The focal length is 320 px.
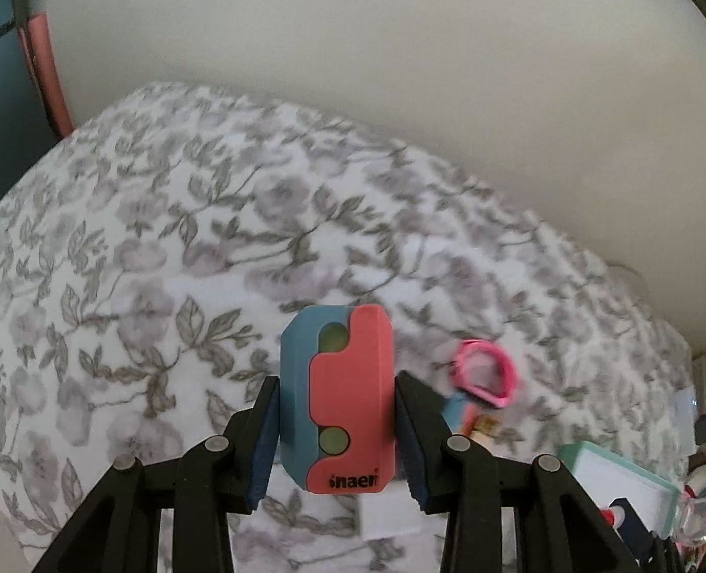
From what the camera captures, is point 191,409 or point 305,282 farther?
point 305,282

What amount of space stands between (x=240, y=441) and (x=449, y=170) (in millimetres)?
420

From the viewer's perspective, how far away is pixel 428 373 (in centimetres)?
25.4

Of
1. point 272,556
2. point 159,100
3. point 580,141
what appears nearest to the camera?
point 272,556

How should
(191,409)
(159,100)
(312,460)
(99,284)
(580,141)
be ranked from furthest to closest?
1. (159,100)
2. (580,141)
3. (99,284)
4. (191,409)
5. (312,460)

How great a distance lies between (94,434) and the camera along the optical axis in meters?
0.174

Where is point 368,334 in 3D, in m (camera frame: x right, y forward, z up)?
(0.006, 0.111, -0.017)

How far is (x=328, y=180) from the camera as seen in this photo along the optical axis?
357mm

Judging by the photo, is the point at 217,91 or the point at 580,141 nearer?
the point at 580,141

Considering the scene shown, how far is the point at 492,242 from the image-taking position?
34.6 centimetres

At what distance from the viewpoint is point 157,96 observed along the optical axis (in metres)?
0.451

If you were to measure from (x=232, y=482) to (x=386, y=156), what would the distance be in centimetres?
41.0

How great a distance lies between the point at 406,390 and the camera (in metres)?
0.103

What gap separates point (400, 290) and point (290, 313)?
101mm

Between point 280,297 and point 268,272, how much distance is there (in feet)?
0.079

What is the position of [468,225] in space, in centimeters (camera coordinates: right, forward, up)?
(13.7, 35.4, 7.3)

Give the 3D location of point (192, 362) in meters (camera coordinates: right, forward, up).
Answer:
(-0.129, 0.226, -0.061)

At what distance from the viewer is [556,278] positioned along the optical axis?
1.110 feet

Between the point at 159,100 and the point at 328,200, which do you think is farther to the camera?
the point at 159,100

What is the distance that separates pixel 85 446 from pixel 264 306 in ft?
0.691

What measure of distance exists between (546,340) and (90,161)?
26.43 inches

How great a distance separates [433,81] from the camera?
0.358 meters

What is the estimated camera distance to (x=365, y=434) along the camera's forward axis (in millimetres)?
100
